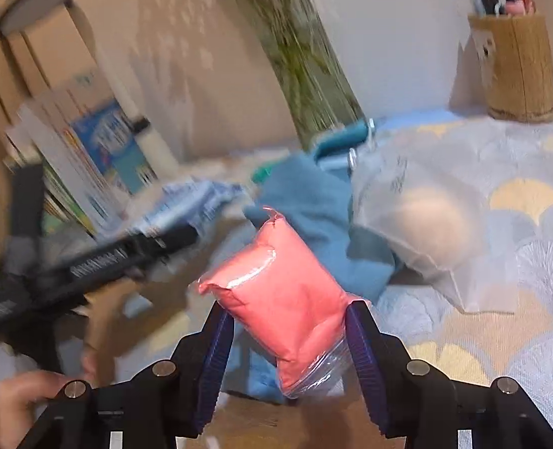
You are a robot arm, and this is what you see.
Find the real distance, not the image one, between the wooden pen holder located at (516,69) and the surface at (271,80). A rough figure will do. about 32 centimeters
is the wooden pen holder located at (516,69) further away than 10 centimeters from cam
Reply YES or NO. YES
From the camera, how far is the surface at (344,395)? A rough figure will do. about 13 centimeters
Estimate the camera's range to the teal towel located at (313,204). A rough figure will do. about 18 centimeters
